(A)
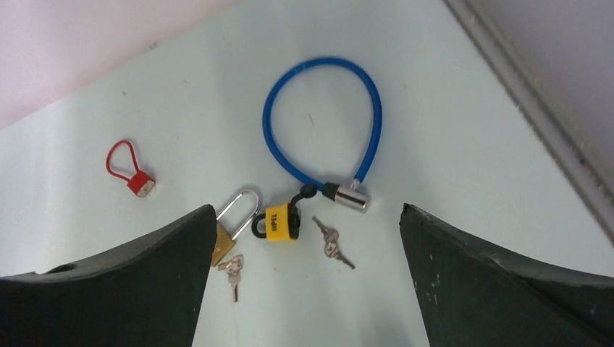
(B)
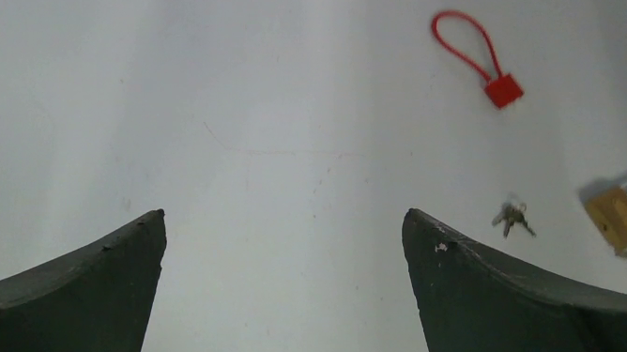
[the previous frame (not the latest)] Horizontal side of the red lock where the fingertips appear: right
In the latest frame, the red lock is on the right.
